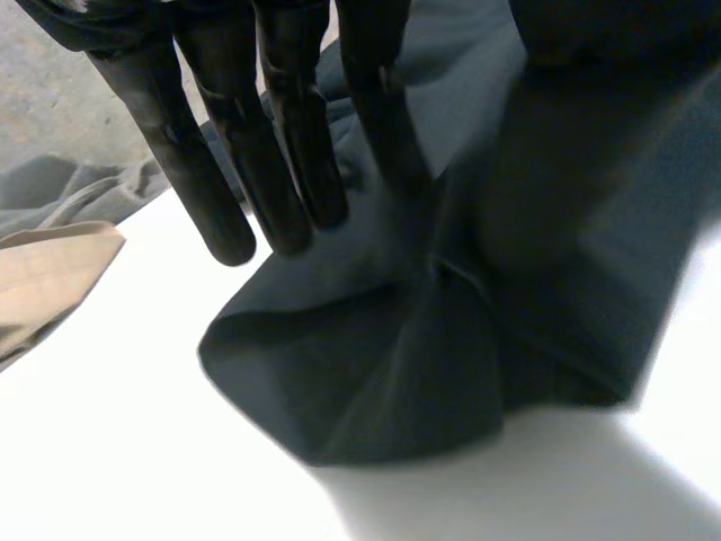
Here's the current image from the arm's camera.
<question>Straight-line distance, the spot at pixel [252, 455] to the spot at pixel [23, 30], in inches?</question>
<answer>Close to 26.9 inches.</answer>
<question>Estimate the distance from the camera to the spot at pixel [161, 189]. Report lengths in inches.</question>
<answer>The depth is 23.3 inches.</answer>
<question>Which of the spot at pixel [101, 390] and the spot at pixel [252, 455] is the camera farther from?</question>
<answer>I think the spot at pixel [101, 390].</answer>
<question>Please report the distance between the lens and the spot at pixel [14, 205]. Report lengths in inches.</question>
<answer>Roughly 23.7 inches.</answer>
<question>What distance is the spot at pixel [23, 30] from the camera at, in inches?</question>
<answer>22.4 inches.</answer>
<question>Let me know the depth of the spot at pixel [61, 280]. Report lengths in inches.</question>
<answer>14.7 inches from the camera.</answer>
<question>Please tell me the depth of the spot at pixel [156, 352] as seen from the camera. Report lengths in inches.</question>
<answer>10.0 inches.</answer>
